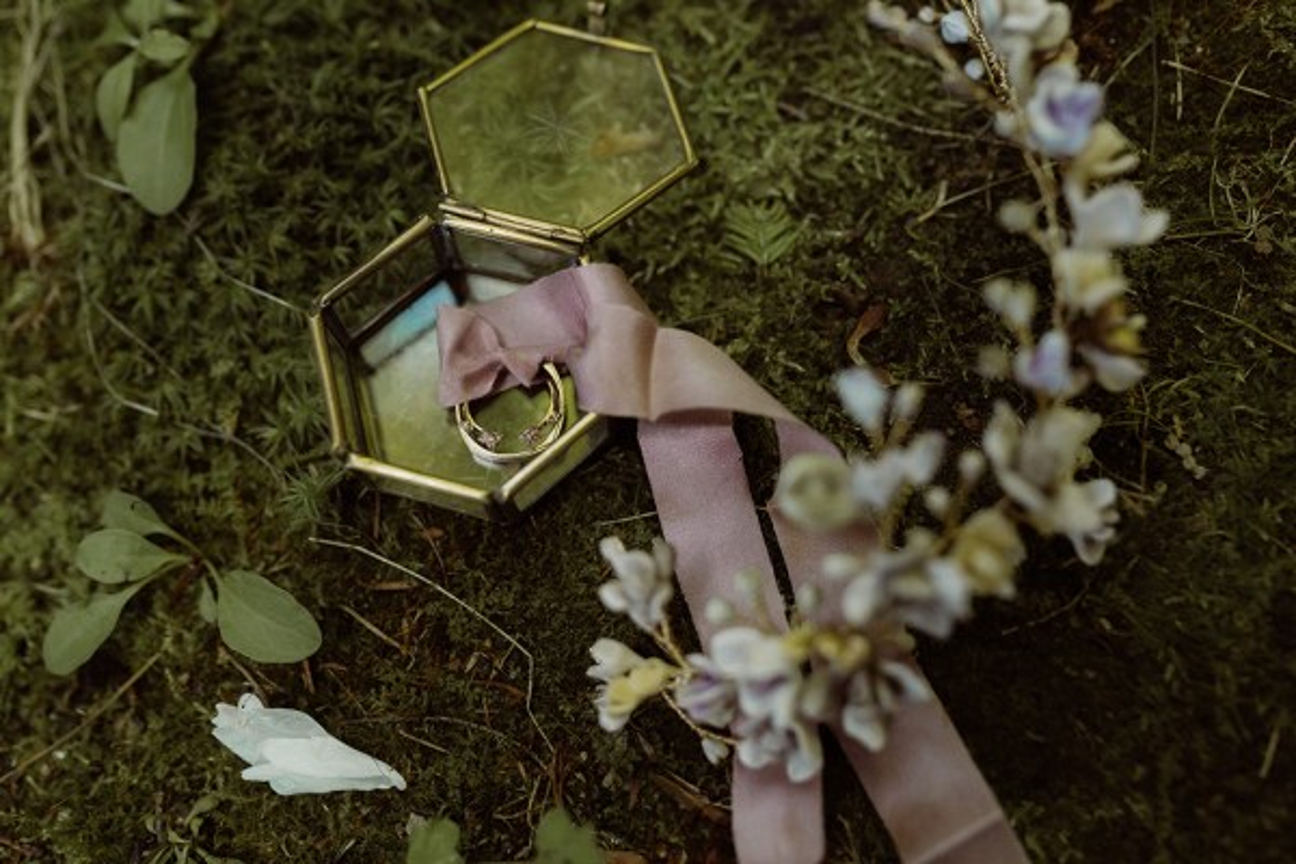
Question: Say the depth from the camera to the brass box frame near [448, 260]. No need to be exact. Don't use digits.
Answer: Three hundred eighty-four millimetres.

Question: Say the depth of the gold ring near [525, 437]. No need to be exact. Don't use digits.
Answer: Three hundred sixty-nine millimetres.

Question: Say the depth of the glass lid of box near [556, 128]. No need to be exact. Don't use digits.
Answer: Four hundred two millimetres.

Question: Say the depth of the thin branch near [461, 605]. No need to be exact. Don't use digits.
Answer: Three hundred sixty-six millimetres.

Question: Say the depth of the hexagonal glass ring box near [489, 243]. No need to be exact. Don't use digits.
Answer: Three hundred seventy-five millimetres.

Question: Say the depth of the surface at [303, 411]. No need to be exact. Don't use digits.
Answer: Three hundred eighty-six millimetres.

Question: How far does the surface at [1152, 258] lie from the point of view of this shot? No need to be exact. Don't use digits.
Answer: Three hundred sixty-one millimetres.

